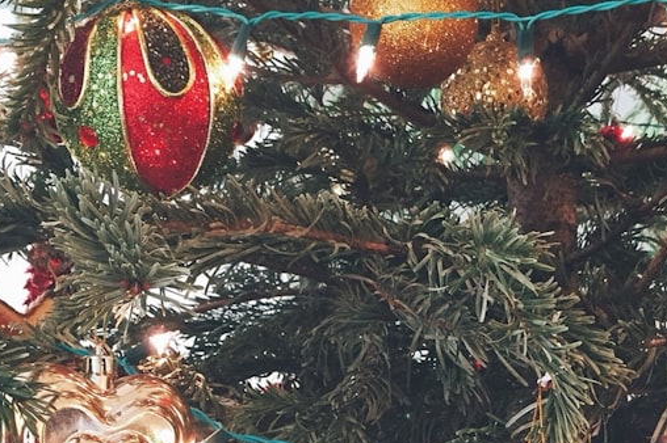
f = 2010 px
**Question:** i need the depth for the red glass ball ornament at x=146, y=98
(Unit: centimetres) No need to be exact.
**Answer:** ~77 cm.

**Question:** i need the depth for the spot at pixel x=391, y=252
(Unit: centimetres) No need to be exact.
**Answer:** ~85 cm.

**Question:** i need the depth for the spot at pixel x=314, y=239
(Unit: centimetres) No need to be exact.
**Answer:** ~82 cm.

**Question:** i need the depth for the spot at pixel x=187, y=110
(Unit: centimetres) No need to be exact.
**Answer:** ~79 cm.

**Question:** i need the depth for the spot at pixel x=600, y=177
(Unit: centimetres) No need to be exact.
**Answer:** ~95 cm.

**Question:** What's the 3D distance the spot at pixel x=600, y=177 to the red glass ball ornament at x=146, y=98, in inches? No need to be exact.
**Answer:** ~10 in.

